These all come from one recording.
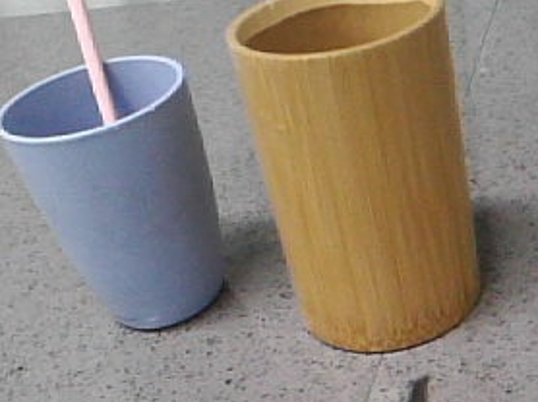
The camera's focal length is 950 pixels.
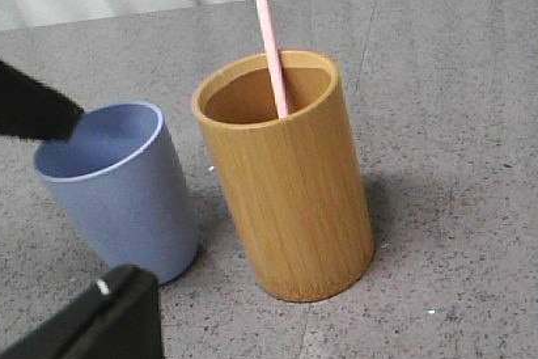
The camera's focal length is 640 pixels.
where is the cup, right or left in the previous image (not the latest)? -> left
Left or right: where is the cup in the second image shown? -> left
